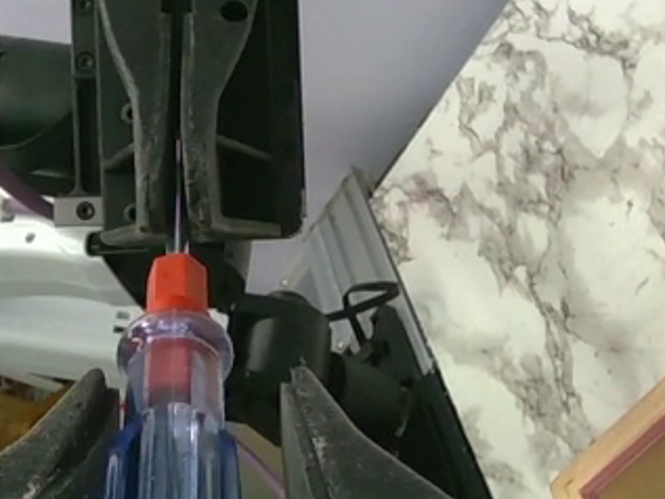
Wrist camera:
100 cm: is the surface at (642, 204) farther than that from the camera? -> No.
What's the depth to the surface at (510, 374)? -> 51.5 cm.
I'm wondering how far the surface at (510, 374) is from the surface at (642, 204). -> 12.6 cm.
